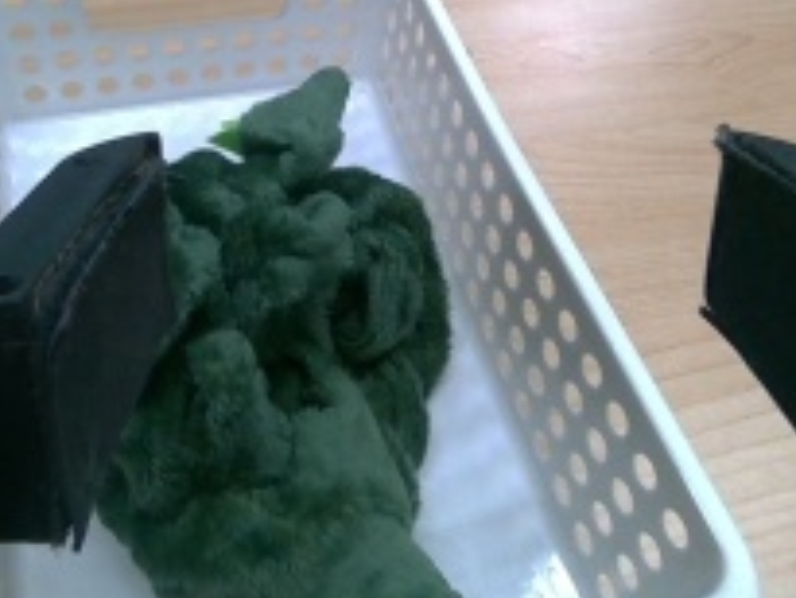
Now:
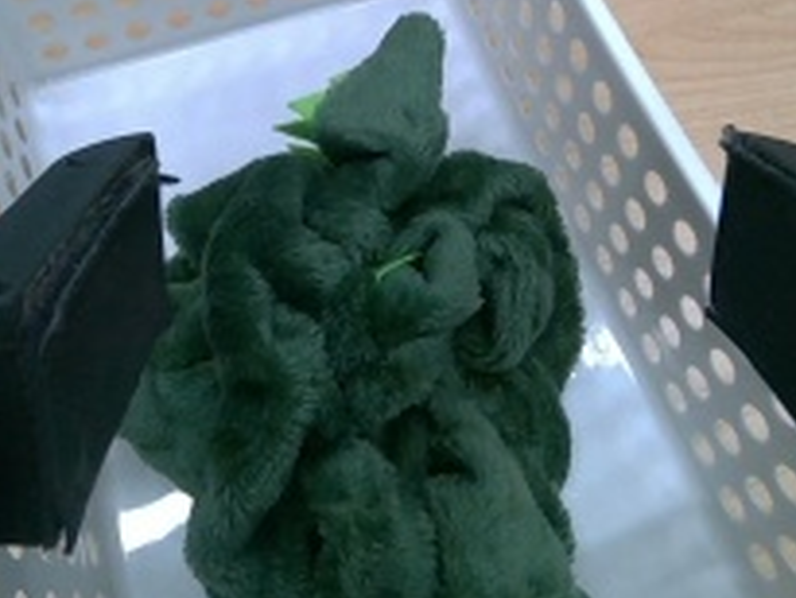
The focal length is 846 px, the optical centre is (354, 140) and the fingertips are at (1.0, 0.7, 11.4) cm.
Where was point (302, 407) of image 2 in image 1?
[196, 294]
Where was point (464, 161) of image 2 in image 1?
[353, 172]
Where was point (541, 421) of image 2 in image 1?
[404, 410]
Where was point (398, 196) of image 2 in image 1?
[295, 176]
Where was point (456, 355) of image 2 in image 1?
[332, 329]
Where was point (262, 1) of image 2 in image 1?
[213, 76]
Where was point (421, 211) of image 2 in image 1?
[312, 191]
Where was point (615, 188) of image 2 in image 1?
[496, 253]
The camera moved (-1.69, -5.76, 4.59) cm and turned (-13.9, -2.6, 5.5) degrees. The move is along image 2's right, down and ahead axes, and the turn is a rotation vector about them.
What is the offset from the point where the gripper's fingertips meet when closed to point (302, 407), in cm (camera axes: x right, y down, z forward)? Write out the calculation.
In image 1: (196, 294)
Lens distortion: small
Without the rotation = (196, 294) rotated by (13.9, 2.6, -5.5) degrees = (243, 99)
Shift in y = 99 − 407 = -308 px
Pixels from centre = 99 − 140 = -41 px
Depth = (focal length × move down − pixels from centre × move ahead) ÷ shift = (846 × (-5.76) − (-41) × 4.59) ÷ (-308) = (-4872.96 − (-188.19)) ÷ (-308) = -4684.77 ÷ (-308) = 15.2 cm
Right of the camera = (x − centre x) × depth ÷ focal length = (302 − 354) × 15.2 ÷ 846 = -0.9 cm
Down from the camera = (y − centre y) × depth ÷ focal length = (407 − 140) × 15.2 ÷ 846 = 4.8 cm
Offset = (right, down, depth) − fingertips = (-0.9, 4.8, 15.2) − (1.0, 0.7, 11.4) = (-1.9, 4.1, 3.8) cm
Is that point where the fingertips would close? no
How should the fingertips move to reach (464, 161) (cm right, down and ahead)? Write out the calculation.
In image 1: (353, 172)
Lens distortion: small
Without the rotation = (353, 172) rotated by (13.9, 2.6, -5.5) degrees = (385, -37)
Shift in y = -37 − 161 = -198 px
Pixels from centre = -37 − 140 = -177 px
Depth = (focal length × move down − pixels from centre × move ahead) ÷ shift = (846 × (-5.76) − (-177) × 4.59) ÷ (-198) = (-4872.96 − (-812.43)) ÷ (-198) = -4060.53 ÷ (-198) = 20.5 cm
Right of the camera = (x − centre x) × depth ÷ focal length = (464 − 354) × 20.5 ÷ 846 = 2.7 cm
Down from the camera = (y − centre y) × depth ÷ focal length = (161 − 140) × 20.5 ÷ 846 = 0.5 cm
Offset = (right, down, depth) − fingertips = (2.7, 0.5, 20.5) − (1.0, 0.7, 11.4) = (1.7, -0.2, 9.1) cm
Is that point where the fingertips would close? no
